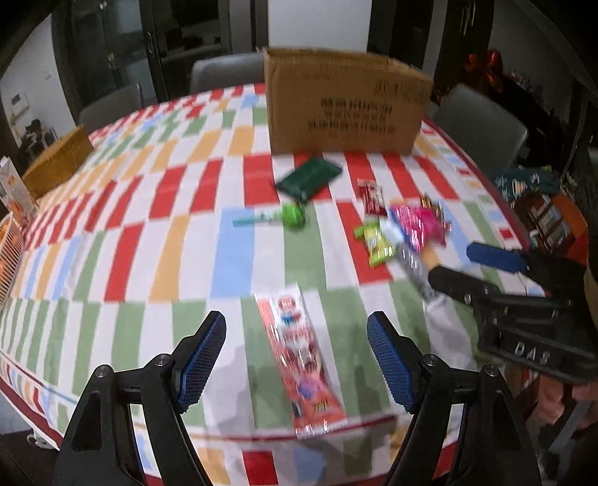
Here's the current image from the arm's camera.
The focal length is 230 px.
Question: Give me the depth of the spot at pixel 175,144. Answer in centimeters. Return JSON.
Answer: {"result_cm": 35.5}

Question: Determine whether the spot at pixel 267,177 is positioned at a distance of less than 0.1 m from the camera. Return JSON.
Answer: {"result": false}

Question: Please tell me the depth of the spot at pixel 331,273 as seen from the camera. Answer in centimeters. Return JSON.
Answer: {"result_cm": 21.2}

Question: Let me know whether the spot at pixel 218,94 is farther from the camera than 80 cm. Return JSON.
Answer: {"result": false}

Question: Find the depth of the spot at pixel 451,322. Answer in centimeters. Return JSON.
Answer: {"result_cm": 18.1}

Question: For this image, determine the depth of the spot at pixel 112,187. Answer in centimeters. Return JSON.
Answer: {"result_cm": 29.5}

